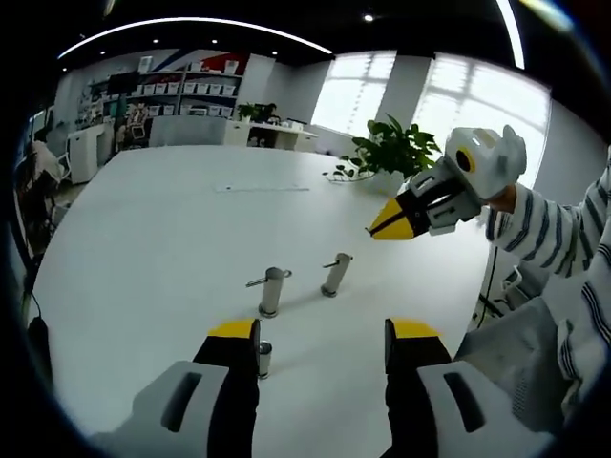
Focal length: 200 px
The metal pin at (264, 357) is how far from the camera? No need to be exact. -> 13 cm from the camera.
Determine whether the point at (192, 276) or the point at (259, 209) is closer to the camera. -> That would be the point at (192, 276).
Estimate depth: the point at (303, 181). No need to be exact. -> I'd estimate 69 cm.
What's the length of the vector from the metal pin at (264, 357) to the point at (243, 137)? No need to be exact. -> approx 303 cm
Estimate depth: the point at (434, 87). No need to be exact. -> It's about 182 cm away.
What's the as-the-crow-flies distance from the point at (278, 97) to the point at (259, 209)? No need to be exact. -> Somewhere around 535 cm.
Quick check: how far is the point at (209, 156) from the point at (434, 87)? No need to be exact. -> It's about 280 cm.
